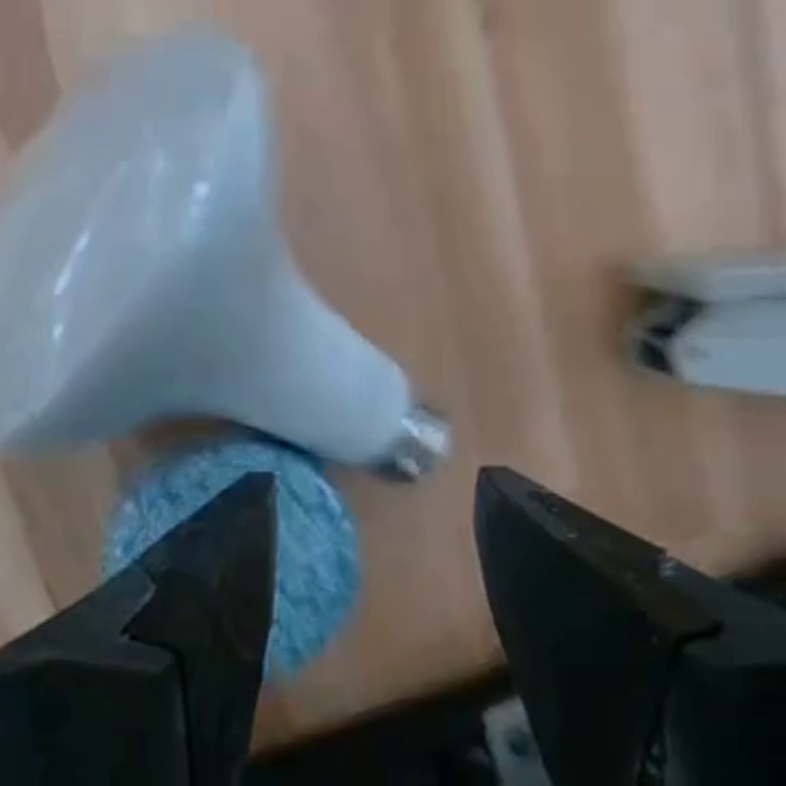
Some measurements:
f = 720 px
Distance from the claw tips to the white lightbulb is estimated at 6 cm.
